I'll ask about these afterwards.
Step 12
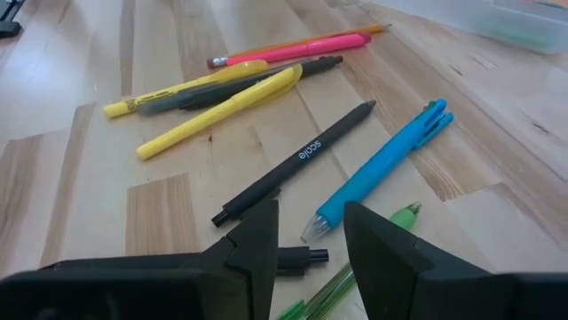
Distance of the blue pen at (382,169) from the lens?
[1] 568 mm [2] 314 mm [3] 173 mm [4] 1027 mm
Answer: [3] 173 mm
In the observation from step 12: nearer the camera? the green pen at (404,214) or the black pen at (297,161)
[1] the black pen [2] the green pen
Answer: [2] the green pen
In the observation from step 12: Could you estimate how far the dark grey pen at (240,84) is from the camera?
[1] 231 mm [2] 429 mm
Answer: [1] 231 mm
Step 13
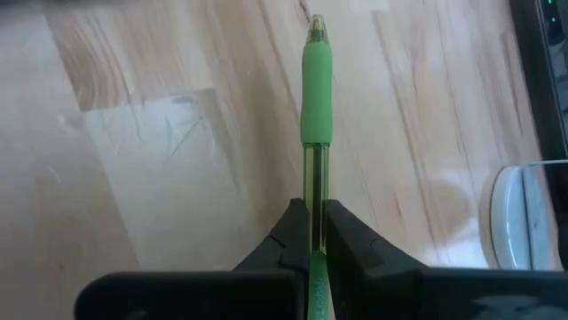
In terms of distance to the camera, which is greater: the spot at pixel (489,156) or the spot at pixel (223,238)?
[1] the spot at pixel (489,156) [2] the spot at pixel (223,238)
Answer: [1] the spot at pixel (489,156)
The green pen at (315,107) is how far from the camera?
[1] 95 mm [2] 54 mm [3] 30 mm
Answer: [1] 95 mm
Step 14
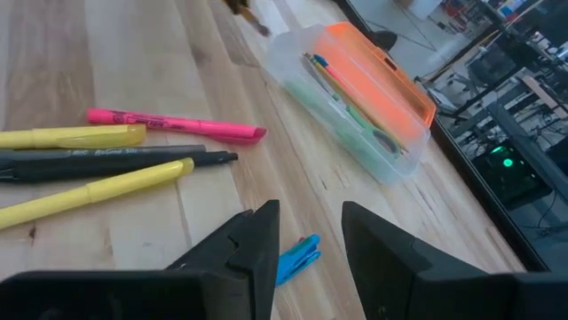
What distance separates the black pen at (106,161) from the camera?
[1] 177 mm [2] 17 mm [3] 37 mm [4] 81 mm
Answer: [1] 177 mm
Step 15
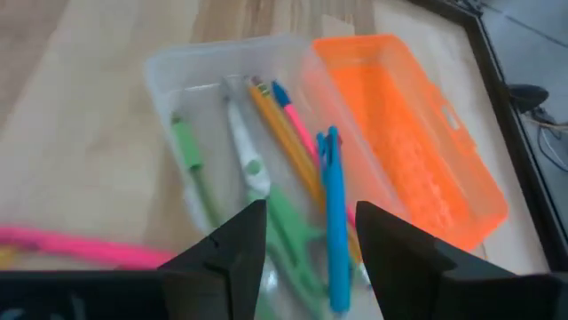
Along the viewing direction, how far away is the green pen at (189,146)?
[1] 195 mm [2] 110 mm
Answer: [1] 195 mm
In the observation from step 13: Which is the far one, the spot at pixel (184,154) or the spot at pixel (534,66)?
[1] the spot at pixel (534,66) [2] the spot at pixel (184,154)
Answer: [1] the spot at pixel (534,66)
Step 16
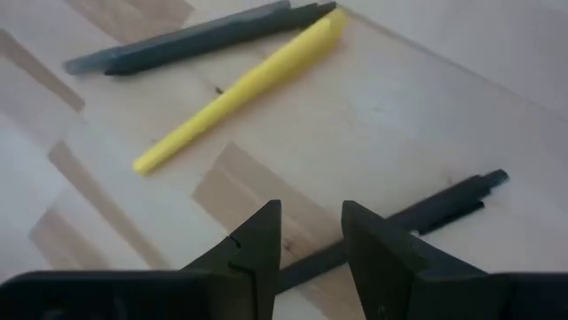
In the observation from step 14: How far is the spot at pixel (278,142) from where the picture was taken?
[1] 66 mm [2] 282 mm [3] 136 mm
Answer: [2] 282 mm
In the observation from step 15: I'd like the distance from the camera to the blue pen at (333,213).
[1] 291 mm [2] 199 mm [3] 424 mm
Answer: [2] 199 mm
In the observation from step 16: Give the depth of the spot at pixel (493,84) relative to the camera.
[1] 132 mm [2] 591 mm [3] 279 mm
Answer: [1] 132 mm
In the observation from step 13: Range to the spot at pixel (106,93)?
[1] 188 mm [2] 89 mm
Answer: [2] 89 mm
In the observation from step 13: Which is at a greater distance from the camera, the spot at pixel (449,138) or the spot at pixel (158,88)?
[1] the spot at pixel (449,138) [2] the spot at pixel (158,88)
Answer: [1] the spot at pixel (449,138)
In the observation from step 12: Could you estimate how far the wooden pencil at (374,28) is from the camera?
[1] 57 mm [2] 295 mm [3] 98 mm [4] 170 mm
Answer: [2] 295 mm
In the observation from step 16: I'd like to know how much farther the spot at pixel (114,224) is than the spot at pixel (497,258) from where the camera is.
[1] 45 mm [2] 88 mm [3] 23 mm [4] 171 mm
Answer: [1] 45 mm
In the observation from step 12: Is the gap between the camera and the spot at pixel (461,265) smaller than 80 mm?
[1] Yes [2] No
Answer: [1] Yes
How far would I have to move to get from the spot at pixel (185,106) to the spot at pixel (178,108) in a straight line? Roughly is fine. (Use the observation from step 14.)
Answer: 8 mm
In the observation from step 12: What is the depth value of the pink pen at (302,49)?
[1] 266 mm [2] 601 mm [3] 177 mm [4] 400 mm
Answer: [1] 266 mm
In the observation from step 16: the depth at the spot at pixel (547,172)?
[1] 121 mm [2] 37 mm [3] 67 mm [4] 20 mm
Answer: [1] 121 mm
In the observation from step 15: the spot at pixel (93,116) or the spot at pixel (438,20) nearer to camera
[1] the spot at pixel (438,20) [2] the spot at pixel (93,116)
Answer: [2] the spot at pixel (93,116)
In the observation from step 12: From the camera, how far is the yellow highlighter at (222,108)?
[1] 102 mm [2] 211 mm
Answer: [2] 211 mm
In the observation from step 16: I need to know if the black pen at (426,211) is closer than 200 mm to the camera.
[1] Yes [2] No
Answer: [1] Yes
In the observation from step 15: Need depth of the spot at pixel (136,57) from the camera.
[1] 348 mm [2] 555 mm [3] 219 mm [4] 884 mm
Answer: [3] 219 mm
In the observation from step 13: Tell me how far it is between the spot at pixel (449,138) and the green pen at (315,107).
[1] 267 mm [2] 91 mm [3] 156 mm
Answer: [3] 156 mm
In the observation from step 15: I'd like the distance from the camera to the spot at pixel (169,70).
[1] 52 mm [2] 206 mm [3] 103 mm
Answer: [2] 206 mm
